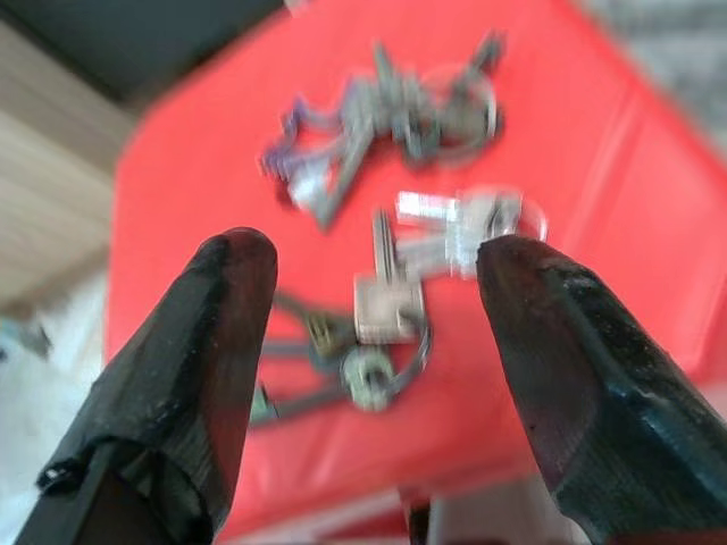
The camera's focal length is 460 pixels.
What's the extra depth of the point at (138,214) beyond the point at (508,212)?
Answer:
Roughly 0.118 m farther from the camera.
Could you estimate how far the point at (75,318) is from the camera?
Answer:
It's roughly 1.078 m from the lens.
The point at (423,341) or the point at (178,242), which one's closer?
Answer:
the point at (423,341)
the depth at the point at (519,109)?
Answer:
Estimated at 0.157 m.
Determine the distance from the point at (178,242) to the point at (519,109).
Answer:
Somewhere around 0.163 m.
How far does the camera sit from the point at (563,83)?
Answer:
The point at (563,83) sits about 0.153 m away.
